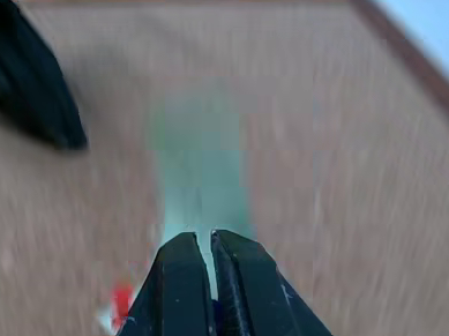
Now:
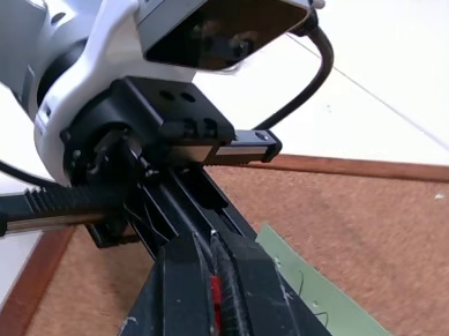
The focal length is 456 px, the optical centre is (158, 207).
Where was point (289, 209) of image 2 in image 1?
[155, 31]
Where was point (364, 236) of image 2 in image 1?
[229, 44]
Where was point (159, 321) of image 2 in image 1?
on the gripper
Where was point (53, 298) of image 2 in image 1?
out of view
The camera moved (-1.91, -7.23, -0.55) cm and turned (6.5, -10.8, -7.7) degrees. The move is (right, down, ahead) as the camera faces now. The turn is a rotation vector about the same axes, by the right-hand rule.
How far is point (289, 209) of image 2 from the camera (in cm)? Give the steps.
In image 1: (155, 31)
Lens distortion: small
With the camera's turn undone = (155, 31) rotated by (-6.5, 10.8, 7.7) degrees = (260, 92)
Parallax in y = 92 − 209 = -117 px
Pixels from centre = 92 − 207 = -115 px
Depth = (focal length × move down − pixels from centre × move ahead) ÷ parallax = (456 × (-7.23) − (-115) × (-0.55)) ÷ (-117) = (-3296.88 − 63.25) ÷ (-117) = -3360.13 ÷ (-117) = 28.7 cm
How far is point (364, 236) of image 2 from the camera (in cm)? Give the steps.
In image 1: (229, 44)
Lens distortion: small
With the camera's turn undone = (229, 44) rotated by (-6.5, 10.8, 7.7) degrees = (335, 110)
Parallax in y = 110 − 236 = -126 px
Pixels from centre = 110 − 207 = -97 px
Depth = (focal length × move down − pixels from centre × move ahead) ÷ parallax = (456 × (-7.23) − (-97) × (-0.55)) ÷ (-126) = (-3296.88 − 53.35) ÷ (-126) = -3350.23 ÷ (-126) = 26.6 cm
